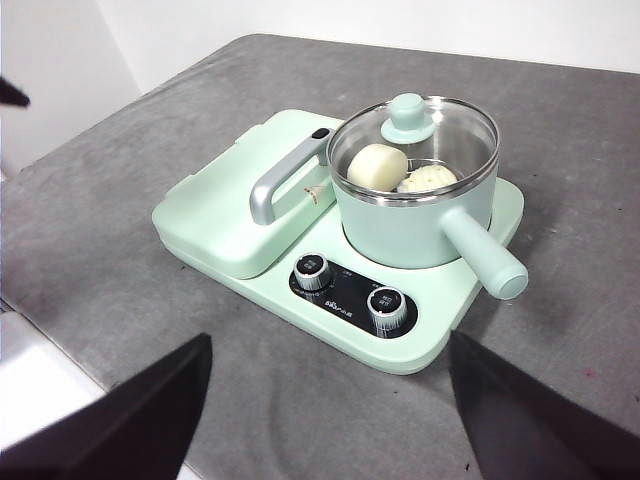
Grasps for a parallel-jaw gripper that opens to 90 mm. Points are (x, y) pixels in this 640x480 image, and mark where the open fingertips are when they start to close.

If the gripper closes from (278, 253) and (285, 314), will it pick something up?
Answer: No

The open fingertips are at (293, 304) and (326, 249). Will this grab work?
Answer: No

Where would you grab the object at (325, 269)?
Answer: [[291, 265], [335, 287]]

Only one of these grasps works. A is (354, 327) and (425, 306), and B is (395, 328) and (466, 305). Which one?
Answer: A

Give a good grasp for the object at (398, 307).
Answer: [[357, 315], [419, 308]]

